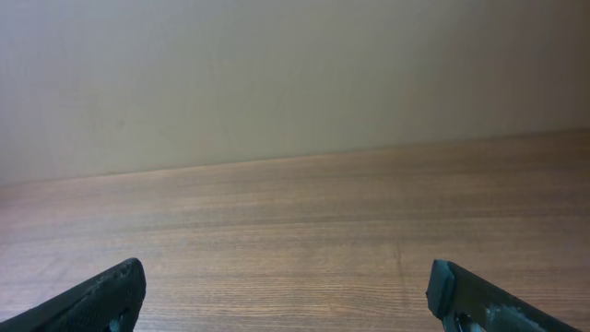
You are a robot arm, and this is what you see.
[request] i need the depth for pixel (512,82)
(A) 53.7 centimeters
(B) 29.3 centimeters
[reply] (A) 53.7 centimeters
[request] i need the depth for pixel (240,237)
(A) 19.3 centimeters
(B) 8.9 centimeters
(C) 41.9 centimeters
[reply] (C) 41.9 centimeters
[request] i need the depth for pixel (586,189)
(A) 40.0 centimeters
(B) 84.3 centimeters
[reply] (A) 40.0 centimeters
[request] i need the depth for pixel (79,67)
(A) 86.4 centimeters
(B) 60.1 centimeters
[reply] (B) 60.1 centimeters
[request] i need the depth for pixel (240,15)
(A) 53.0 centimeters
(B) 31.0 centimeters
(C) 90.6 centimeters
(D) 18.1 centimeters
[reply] (A) 53.0 centimeters
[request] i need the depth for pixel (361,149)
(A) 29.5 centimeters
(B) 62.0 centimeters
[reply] (B) 62.0 centimeters
